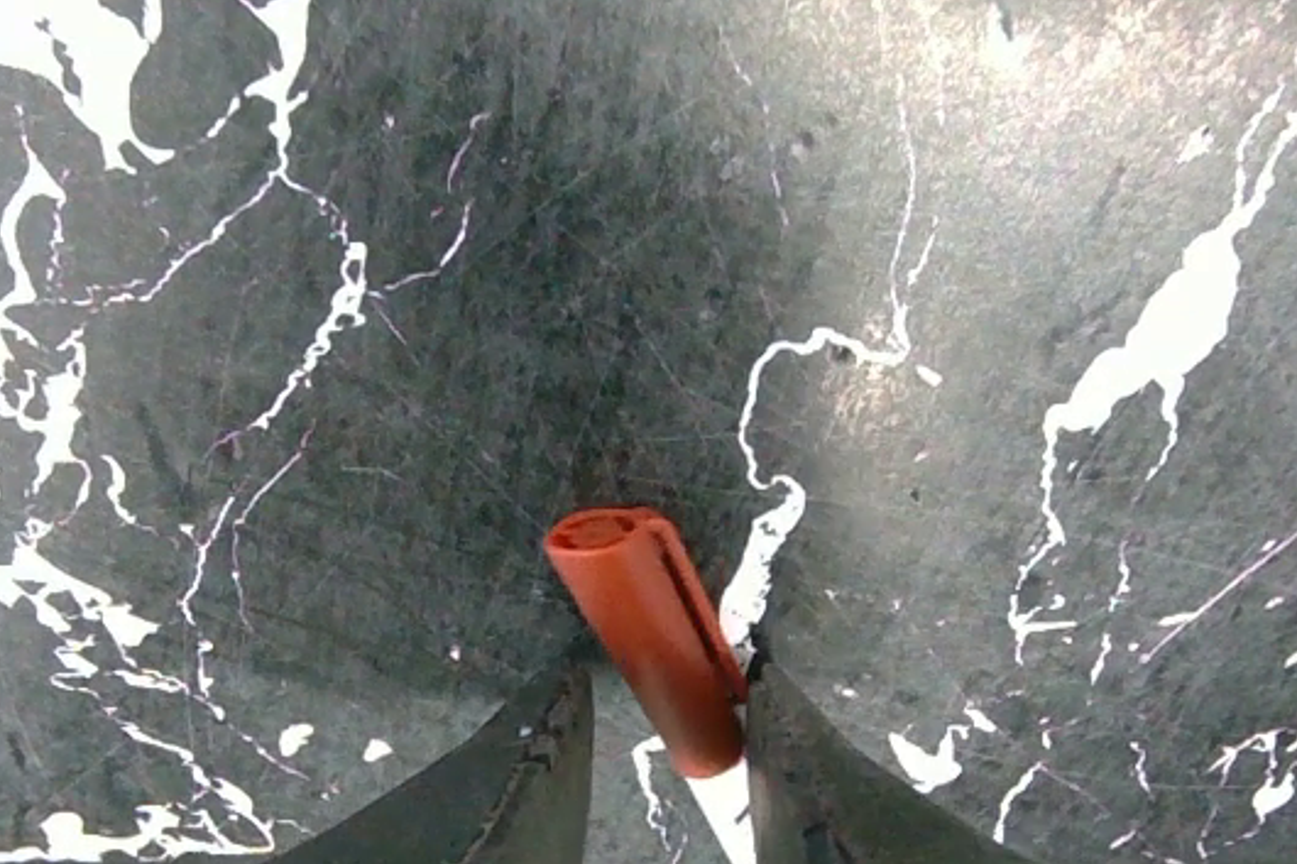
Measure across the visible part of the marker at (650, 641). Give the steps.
Physical span ≈ 1.4 cm
Edge pixels: (614, 663), (711, 605)
Span in pixels = √((711 − 614)² + (663 − 605)²) = 113 px
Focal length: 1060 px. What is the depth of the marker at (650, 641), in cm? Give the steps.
Distance = focal length × physical span / span in pixels = 1060 × 1.4 / 113 = 13.1 cm
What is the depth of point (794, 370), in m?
0.12
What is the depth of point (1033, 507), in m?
0.14
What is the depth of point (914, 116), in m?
0.11
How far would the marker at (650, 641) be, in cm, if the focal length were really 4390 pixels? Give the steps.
Distance = focal length × physical span / span in pixels = 4390 × 1.4 / 113 = 54.4 cm
